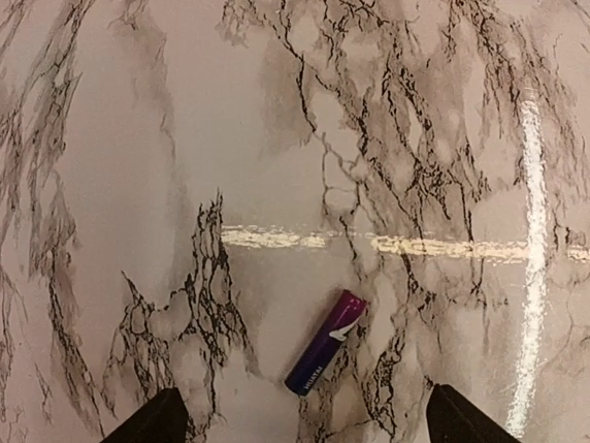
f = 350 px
**Question:** Is the dark purple battery @ (345, 314) rightward of where the gripper currently is?
(A) No
(B) Yes
**Answer:** B

**Question:** What's the depth to the dark purple battery @ (345, 314)?
(A) 21 centimeters
(B) 7 centimeters
(C) 13 centimeters
(D) 36 centimeters
**Answer:** C

